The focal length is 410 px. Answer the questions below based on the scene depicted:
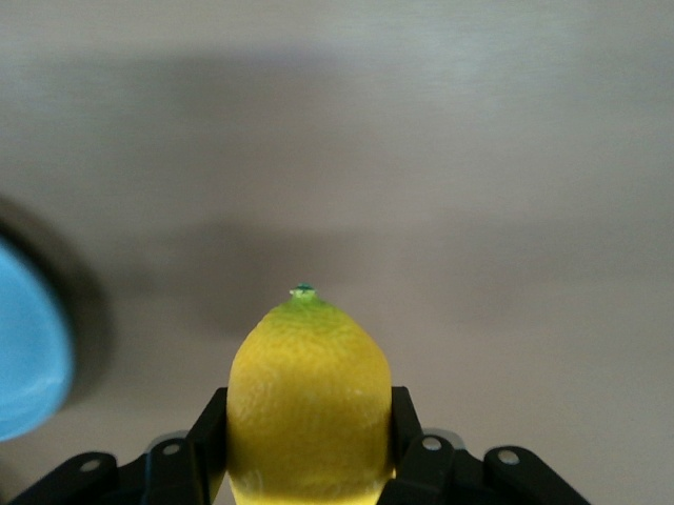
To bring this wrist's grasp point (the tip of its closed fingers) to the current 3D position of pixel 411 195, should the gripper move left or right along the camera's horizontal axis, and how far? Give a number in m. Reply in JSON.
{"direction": "right", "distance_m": 0.055}

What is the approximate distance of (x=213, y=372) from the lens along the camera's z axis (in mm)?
308

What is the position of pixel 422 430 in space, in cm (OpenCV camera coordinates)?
(2.5, 5.3, 12.3)

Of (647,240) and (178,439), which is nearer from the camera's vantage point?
(178,439)

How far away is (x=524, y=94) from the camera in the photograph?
226 mm

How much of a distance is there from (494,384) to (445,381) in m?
0.038

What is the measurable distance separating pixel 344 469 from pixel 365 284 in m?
0.163

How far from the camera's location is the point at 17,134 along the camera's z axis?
237 millimetres

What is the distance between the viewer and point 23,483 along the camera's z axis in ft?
1.181

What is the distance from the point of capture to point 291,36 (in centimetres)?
21.6

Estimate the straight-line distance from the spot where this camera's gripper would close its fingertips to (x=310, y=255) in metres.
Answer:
0.120

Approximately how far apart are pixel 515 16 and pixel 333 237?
157 mm

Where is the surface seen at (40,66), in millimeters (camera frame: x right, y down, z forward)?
(-165, -103, 222)

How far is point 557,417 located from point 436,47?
29.2cm

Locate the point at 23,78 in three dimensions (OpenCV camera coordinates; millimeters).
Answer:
(-176, -98, 225)

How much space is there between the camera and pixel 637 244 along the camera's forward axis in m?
0.263

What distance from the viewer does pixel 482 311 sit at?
28.4 cm

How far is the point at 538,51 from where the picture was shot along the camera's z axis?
0.218m

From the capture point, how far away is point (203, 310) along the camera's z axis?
0.939 ft

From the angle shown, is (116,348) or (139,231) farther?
(116,348)

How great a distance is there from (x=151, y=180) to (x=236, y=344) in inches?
5.05

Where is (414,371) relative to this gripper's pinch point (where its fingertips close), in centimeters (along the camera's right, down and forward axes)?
(6.7, 2.9, 14.2)

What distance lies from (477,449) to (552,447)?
62 mm

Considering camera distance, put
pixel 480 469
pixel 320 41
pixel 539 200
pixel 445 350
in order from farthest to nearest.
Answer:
pixel 445 350, pixel 539 200, pixel 320 41, pixel 480 469

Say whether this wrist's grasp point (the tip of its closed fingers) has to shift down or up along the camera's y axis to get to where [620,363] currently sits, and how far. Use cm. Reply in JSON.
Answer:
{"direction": "down", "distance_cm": 2.2}

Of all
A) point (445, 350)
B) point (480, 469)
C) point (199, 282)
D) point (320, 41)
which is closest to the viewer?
point (480, 469)

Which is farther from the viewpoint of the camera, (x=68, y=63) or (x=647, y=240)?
(x=647, y=240)
